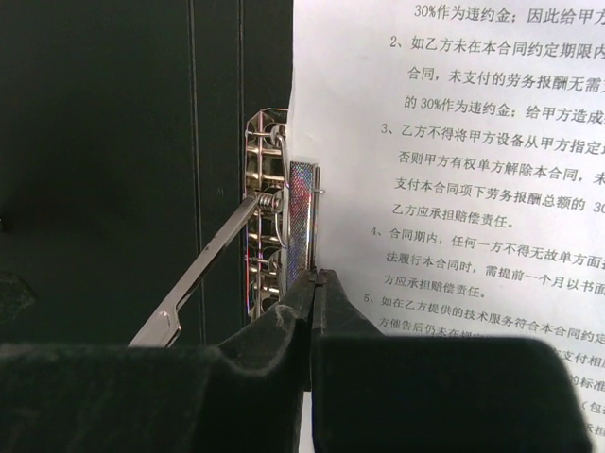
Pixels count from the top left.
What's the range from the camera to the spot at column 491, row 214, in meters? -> Roughly 0.130 m.
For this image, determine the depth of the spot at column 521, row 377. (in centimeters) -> The spot at column 521, row 377 sits about 3.0 cm away.
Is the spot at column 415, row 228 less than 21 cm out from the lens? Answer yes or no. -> Yes.
